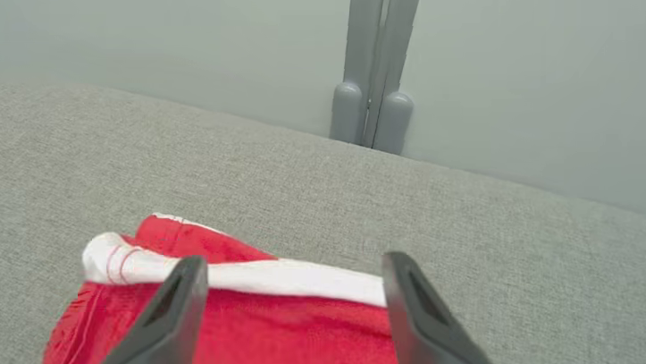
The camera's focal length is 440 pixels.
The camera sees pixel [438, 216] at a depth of 0.291 m.
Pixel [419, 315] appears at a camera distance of 0.086 m.
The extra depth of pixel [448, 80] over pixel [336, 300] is 0.384 m.
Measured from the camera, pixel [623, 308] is 0.250 m away.
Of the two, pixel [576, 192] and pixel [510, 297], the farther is pixel [576, 192].
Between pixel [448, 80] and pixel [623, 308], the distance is 0.369 m.
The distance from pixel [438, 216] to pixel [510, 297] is 0.067 m.
